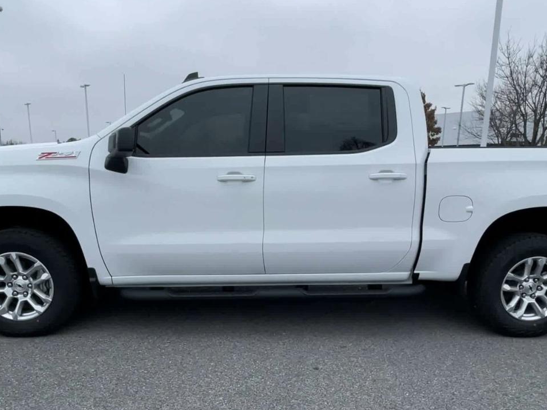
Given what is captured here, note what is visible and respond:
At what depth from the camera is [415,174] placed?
3331 mm

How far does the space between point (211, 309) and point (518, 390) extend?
8.35ft

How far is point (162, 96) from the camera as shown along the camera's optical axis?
137 inches

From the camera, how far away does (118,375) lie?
2991 mm

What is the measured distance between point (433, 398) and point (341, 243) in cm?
121

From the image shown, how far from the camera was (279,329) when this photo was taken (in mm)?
3727

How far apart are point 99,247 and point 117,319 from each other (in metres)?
0.86

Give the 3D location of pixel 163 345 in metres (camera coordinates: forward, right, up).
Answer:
(3.45, -0.82, -1.06)

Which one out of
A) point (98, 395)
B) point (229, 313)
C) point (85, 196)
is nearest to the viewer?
point (98, 395)

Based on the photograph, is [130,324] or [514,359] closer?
[514,359]

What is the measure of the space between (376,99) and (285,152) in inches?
33.4

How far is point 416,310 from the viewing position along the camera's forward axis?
4.18m

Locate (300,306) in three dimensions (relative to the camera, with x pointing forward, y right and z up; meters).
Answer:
(4.27, 0.26, -0.96)

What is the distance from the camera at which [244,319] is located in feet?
13.0

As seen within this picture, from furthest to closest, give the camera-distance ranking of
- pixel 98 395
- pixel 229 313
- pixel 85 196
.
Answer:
pixel 229 313 → pixel 85 196 → pixel 98 395

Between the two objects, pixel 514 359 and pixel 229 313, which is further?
pixel 229 313

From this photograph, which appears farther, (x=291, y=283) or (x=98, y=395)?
(x=291, y=283)

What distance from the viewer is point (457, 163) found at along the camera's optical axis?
332 centimetres

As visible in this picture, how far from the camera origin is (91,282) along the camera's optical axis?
351 centimetres

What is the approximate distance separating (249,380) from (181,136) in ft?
5.92

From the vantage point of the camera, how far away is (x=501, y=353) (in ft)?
10.7

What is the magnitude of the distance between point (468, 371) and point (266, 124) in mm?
2234

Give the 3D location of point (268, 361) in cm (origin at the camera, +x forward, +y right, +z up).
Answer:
(316, -3, -109)
